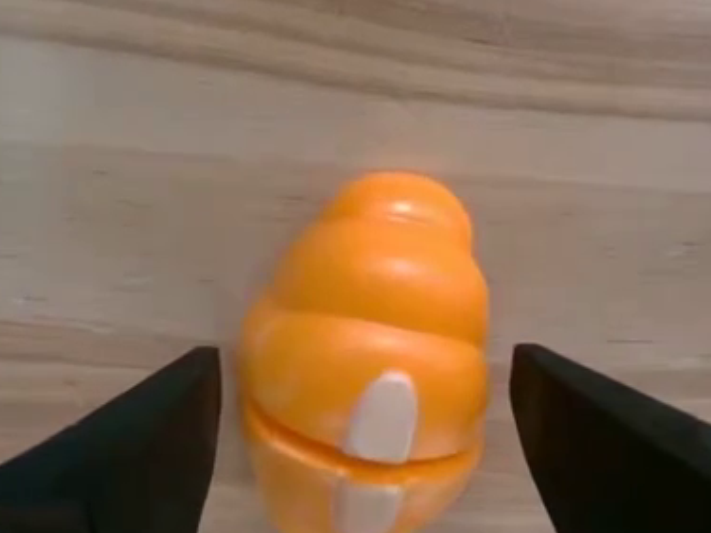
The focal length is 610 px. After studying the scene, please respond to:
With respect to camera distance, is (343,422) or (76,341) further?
(76,341)

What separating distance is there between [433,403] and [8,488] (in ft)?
0.189

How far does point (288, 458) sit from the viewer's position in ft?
0.315

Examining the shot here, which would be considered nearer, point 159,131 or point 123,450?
point 123,450

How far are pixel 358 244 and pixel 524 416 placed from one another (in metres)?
0.039

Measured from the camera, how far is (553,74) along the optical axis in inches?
4.20

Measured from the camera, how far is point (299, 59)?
10.1cm

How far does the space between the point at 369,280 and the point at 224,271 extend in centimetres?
3.6

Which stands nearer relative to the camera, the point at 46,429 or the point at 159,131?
the point at 159,131

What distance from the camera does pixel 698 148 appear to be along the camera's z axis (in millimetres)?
114

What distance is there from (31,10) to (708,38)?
0.112 m

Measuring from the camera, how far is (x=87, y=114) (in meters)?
0.100

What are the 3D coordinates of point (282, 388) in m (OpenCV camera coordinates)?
(-0.011, 0.019, 0.095)

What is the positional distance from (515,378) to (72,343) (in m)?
0.084

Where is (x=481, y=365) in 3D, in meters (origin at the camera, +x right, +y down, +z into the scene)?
(0.020, 0.016, 0.098)

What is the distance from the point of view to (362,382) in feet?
0.295

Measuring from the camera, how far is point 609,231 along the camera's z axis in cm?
11.9

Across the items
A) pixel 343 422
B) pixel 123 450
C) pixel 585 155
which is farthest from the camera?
pixel 585 155

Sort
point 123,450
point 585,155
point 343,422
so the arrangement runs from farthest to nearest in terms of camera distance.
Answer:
point 585,155
point 343,422
point 123,450

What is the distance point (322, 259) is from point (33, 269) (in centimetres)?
5.7

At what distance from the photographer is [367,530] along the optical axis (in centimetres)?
9.9

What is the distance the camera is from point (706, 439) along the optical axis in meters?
0.072

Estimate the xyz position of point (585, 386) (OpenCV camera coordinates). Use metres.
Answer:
(0.032, 0.017, 0.087)
